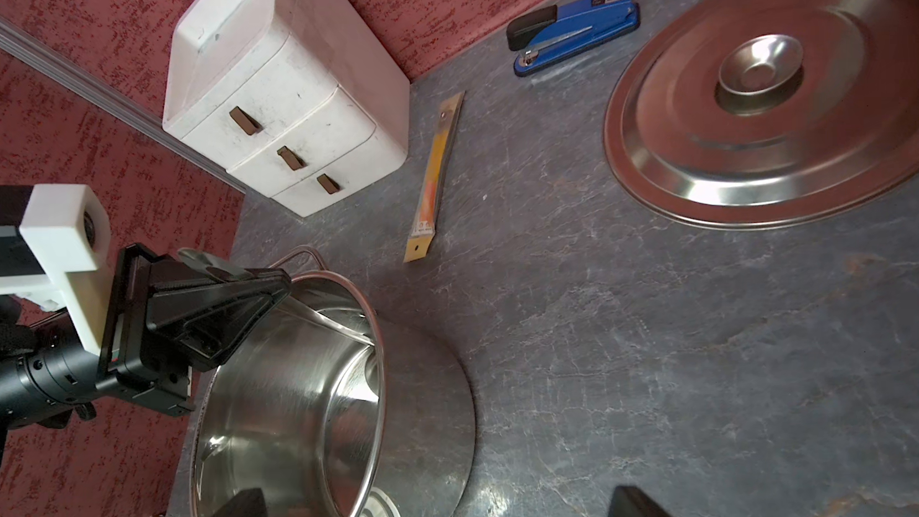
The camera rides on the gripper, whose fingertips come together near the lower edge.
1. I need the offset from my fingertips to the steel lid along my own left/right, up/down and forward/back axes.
Right: 31.0 centimetres / up: 9.3 centimetres / forward: 29.6 centimetres
